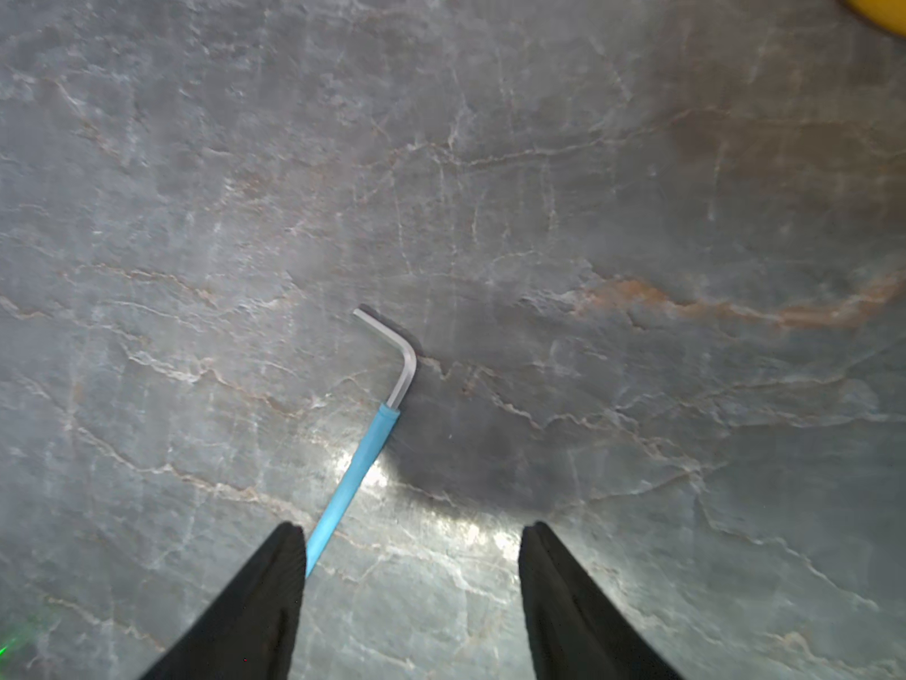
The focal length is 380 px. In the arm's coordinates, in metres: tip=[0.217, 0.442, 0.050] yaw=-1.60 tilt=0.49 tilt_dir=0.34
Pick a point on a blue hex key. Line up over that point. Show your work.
Blue hex key: at (353, 471)
Going straight down, the gripper lands at: (426, 491)
Error right in the image ≈ -0.025 m
Error up in the image ≈ 0.006 m
Image right, in the arm's axes = (cos(yaw), sin(yaw)) = (cos(-1.60), sin(-1.60)) = (-0.029, -1.000)
Image up, in the arm's axes = (-sin(yaw), cos(yaw)) = (1.000, -0.029)
Move = error right * image right + error up * image up = -0.025 * (-0.029, -1.000) + 0.006 * (1.000, -0.029) = (0.007, 0.025) m
New position = tip + move = (0.217, 0.442) + (0.007, 0.025) = (0.224, 0.467) m
Length of the move = sqrt(0.007^2 + 0.025^2) = 0.026 m
Lined up before the move (within 0.02 m)? 0.026 >= 0.02, so no
